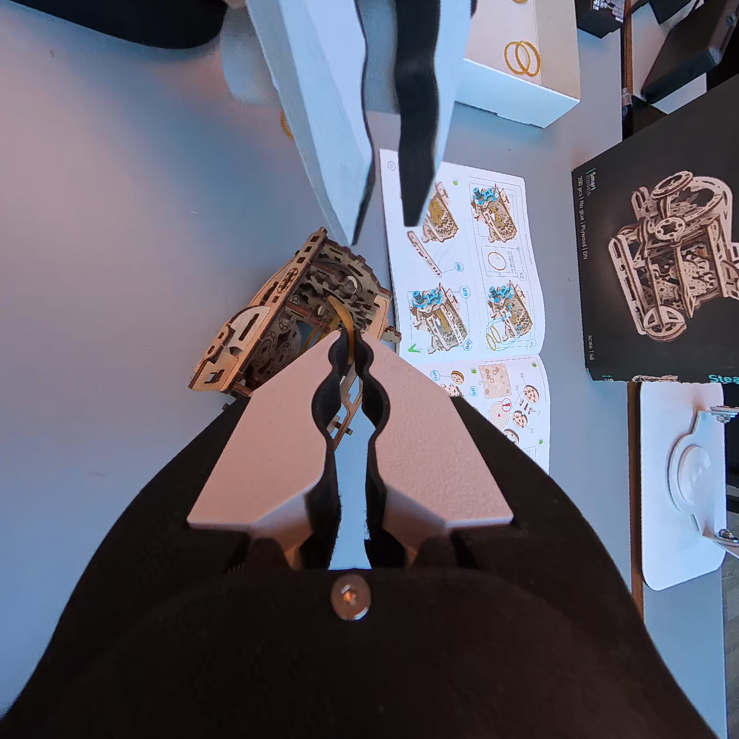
For the spot at (x=209, y=387) and the spot at (x=30, y=130), whose distance to the camera is larger? Tell me briefly.

The spot at (x=30, y=130) is more distant.

What's the camera depth reading for the spot at (x=219, y=378)? Tell me briefly.

Its depth is about 13.1 centimeters.

Tell me the distance between the camera and the spot at (x=287, y=47). Tell me briefly.

Maybe 7.7 centimeters.

